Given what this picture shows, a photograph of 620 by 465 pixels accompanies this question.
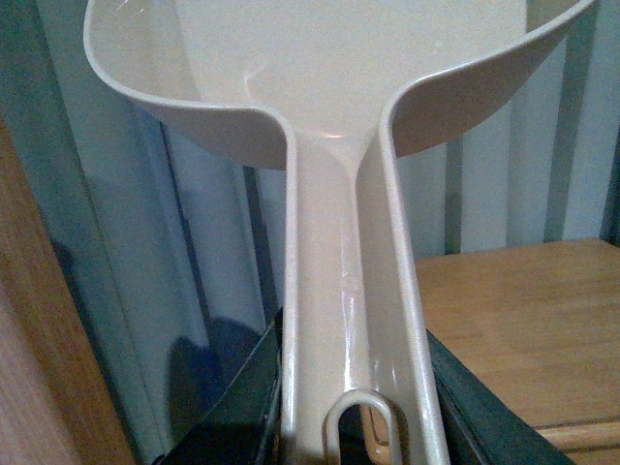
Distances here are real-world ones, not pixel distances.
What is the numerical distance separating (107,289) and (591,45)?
0.924 metres

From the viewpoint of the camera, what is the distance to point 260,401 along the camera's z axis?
0.068 meters

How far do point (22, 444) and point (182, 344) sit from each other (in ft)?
1.605

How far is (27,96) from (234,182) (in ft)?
1.133

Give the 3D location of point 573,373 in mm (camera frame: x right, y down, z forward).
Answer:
(296, 152, 430)

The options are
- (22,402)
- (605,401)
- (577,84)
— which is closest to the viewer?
(22,402)

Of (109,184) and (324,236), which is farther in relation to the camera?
(109,184)

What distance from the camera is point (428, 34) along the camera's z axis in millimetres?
186

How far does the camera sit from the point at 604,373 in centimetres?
42.4

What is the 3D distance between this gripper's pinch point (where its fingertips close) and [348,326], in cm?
0.7

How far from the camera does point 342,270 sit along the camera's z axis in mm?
104

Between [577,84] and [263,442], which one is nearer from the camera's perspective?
[263,442]

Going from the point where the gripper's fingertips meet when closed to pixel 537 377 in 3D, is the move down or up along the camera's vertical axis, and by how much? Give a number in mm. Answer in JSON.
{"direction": "down", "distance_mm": 136}

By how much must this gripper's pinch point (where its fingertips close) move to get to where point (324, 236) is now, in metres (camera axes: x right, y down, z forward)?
(-0.005, -0.022, 0.004)

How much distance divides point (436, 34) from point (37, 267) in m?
0.291

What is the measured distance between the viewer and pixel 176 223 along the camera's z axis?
712 mm

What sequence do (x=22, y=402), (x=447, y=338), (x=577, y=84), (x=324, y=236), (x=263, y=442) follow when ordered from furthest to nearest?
(x=577, y=84) → (x=447, y=338) → (x=22, y=402) → (x=324, y=236) → (x=263, y=442)

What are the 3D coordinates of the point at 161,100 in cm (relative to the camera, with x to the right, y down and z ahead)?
(-4.5, -4.2, 11.6)

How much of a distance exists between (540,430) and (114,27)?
46.2cm

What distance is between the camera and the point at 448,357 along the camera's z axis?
8.1 centimetres

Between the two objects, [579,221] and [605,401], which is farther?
[579,221]

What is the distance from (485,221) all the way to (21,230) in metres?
0.694

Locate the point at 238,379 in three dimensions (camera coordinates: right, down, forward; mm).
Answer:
(-13, 26, 72)

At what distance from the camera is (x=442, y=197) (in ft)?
2.336

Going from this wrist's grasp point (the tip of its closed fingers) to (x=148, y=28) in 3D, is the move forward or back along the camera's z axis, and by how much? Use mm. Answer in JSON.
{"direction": "forward", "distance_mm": 95}

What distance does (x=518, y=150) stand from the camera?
0.680 meters

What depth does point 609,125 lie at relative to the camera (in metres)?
0.651
